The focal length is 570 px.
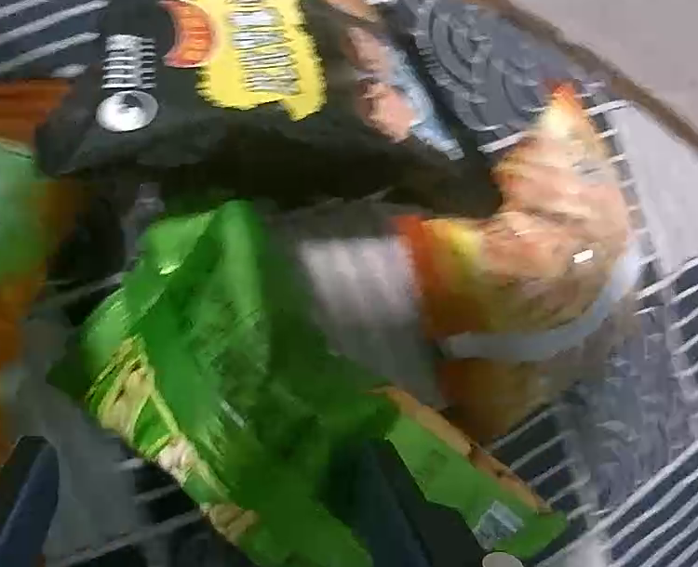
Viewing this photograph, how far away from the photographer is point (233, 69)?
4.96 inches

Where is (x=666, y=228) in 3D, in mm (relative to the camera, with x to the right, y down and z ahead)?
(128, -22, 202)

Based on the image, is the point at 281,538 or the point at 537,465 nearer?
the point at 281,538

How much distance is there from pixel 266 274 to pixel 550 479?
123 mm

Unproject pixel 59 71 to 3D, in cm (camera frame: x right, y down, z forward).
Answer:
(-8.4, -6.6, 14.9)

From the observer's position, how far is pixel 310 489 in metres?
0.106

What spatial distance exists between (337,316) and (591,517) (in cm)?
11.6

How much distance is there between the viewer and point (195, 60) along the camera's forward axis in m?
0.123

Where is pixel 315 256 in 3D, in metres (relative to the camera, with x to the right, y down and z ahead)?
(-0.009, -0.008, 0.159)

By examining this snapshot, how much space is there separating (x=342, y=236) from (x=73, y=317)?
0.076 metres

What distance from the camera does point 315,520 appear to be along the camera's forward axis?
10.7 cm

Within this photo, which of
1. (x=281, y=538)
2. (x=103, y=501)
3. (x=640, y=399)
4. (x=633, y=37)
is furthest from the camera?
(x=633, y=37)

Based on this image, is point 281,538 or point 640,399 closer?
point 281,538

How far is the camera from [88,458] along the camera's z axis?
130 mm

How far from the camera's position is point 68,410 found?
5.13 inches

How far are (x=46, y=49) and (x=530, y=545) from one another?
190 millimetres

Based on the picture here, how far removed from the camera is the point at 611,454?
0.183 m

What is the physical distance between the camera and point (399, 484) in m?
0.096

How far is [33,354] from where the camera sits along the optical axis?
12.9 cm

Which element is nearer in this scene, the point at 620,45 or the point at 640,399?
the point at 640,399

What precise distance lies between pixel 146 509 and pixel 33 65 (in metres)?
0.135

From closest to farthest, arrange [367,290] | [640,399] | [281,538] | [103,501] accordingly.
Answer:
[281,538] < [103,501] < [367,290] < [640,399]
